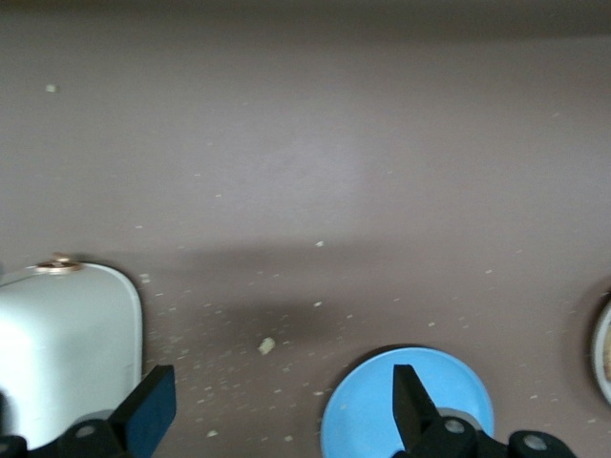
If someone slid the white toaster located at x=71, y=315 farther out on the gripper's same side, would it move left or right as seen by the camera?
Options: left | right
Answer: left
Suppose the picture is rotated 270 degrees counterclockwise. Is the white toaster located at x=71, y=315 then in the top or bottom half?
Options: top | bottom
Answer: top
